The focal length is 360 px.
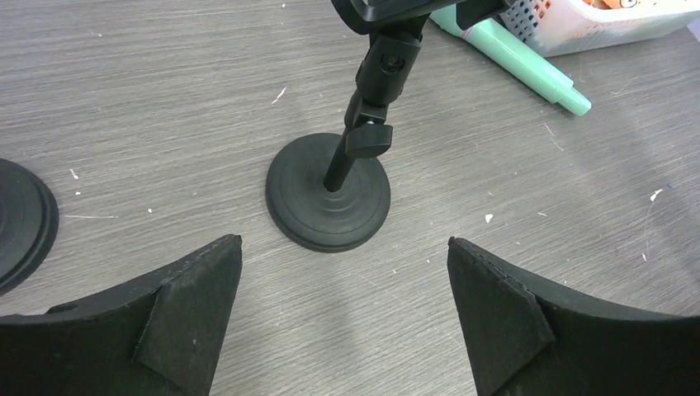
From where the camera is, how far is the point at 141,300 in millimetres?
80

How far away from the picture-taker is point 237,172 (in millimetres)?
314

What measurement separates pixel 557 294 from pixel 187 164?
0.297 meters

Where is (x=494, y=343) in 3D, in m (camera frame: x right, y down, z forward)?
(0.042, 0.041, 0.101)

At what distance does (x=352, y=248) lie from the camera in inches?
12.19

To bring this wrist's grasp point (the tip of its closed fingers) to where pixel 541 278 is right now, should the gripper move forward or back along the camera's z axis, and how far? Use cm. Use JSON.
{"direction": "back", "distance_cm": 5.2}

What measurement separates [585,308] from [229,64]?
36.2 cm

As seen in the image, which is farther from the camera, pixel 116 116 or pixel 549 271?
pixel 549 271

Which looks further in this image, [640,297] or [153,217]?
[640,297]

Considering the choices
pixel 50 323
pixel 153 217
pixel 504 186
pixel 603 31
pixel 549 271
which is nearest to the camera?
pixel 50 323

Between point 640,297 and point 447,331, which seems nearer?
point 447,331

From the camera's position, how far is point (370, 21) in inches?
5.24

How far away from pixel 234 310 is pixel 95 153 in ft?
0.576

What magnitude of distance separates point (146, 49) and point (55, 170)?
139 millimetres

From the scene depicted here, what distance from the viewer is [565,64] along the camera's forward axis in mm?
464

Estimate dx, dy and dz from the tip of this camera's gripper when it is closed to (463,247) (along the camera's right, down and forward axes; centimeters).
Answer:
(4.4, -0.1, -2.0)

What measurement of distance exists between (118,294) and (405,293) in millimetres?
252

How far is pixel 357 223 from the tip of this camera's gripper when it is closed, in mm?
154

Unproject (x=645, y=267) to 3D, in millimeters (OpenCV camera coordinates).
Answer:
(314, 72, 373)

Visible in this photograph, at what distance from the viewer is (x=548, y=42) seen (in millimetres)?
403

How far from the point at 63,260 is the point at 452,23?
44.3 cm

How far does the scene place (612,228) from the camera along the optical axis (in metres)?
0.383

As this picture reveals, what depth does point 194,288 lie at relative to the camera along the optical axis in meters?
0.104

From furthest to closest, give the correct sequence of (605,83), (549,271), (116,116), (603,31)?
(605,83) > (603,31) > (549,271) > (116,116)

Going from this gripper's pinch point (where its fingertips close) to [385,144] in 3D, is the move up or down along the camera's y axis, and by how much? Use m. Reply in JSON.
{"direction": "up", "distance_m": 0.046}

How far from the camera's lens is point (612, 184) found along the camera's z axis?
40.6 cm

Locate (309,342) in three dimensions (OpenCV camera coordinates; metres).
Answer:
(-0.031, 0.111, 0.276)
